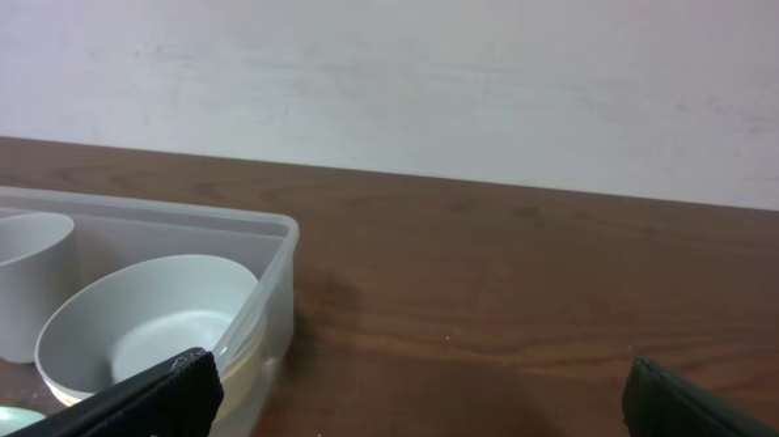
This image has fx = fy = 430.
Seen from the wrist camera, the white bowl at <159, 309> is offset from the fingertips by 18.2 centimeters left.
To be level with the white bowl at <159, 309>, the gripper must still advance 17.5 centimeters.
